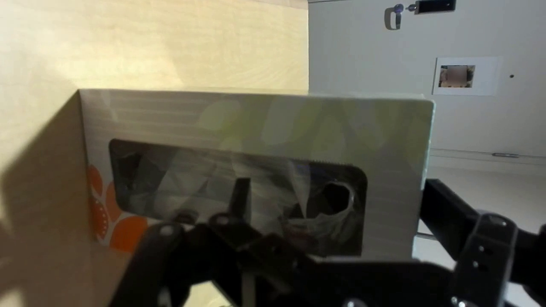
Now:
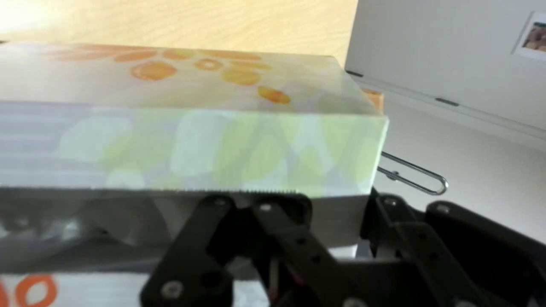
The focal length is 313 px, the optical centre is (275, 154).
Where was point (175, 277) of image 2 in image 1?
on the gripper
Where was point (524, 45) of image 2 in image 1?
[439, 85]
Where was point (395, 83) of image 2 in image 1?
hidden
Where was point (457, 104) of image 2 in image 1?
hidden
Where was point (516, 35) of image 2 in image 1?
[431, 77]
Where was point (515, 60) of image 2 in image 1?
[436, 98]
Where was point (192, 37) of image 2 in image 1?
hidden
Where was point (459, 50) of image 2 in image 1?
hidden
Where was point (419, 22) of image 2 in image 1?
[346, 84]
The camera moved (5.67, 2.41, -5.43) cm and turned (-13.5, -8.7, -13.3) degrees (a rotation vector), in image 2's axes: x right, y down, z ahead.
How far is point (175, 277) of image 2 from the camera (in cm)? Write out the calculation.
Same point in image 1: it moves with the camera, so can't triangulate
Depth by eye ≈ 8.5 cm
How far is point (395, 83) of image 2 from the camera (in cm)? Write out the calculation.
Same point in image 1: hidden, so can't triangulate
Depth by eye ≈ 217.5 cm
